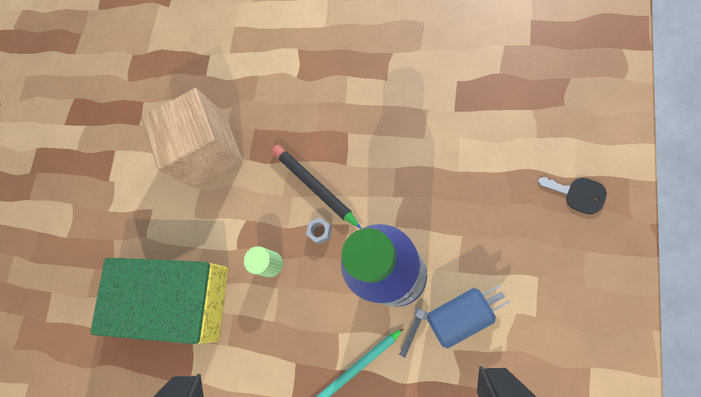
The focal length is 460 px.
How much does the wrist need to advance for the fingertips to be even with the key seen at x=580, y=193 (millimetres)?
234 millimetres ahead.
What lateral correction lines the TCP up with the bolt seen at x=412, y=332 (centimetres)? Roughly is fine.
6 centimetres to the right to line up with the bolt seen at x=412, y=332.
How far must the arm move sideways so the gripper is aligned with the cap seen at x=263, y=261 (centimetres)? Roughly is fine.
I'd say 6 centimetres to the left.
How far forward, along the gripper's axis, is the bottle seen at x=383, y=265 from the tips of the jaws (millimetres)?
Around 123 millimetres forward.
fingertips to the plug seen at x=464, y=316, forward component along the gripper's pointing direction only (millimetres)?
Something like 174 millimetres.
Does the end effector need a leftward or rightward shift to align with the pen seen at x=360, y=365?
The pen seen at x=360, y=365? right.
